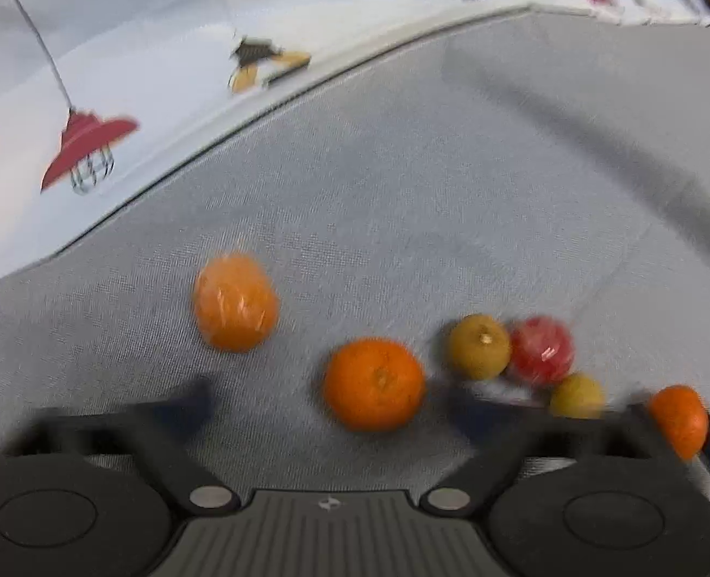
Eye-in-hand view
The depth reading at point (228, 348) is 14.7 centimetres.
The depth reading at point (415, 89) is 22.4 centimetres.
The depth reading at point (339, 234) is 18.1 centimetres.
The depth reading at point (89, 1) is 17.3 centimetres.
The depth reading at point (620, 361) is 15.3 centimetres.
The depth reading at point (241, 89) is 22.3 centimetres.
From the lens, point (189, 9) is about 21.8 centimetres away.
